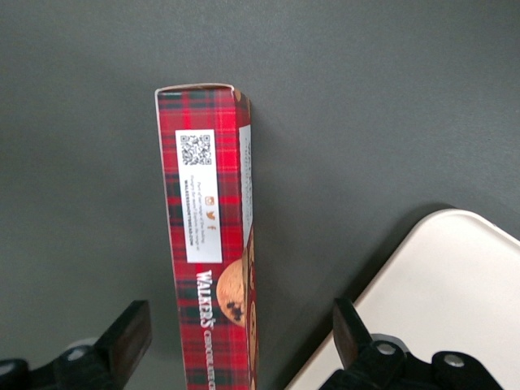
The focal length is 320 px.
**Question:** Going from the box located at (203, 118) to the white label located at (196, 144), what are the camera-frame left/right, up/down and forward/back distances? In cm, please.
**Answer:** Left 0.4cm, then down 1.2cm, then forward 0.3cm.

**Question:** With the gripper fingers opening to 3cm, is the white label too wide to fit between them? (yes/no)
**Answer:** No.

